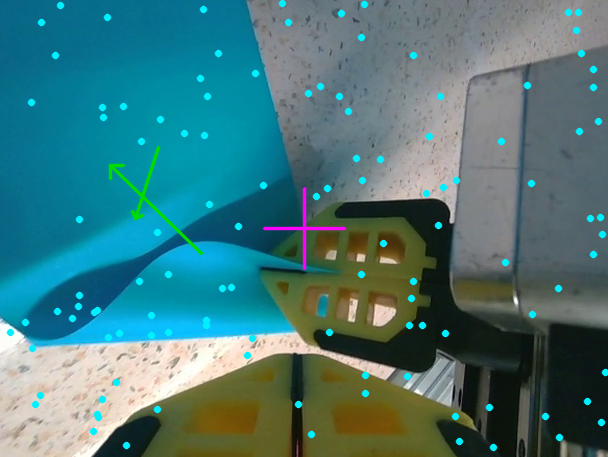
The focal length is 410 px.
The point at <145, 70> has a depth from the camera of 10.7 cm.
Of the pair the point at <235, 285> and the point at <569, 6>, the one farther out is the point at <569, 6>.
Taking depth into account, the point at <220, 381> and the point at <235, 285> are 7.3 cm apart.
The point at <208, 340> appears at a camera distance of 15.3 cm.
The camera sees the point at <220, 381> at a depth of 7.5 cm.
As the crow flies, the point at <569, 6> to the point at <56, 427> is 42.0 cm.
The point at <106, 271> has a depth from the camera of 11.6 cm.
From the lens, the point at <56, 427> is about 11.9 cm away.
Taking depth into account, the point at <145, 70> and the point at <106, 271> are 5.8 cm apart.
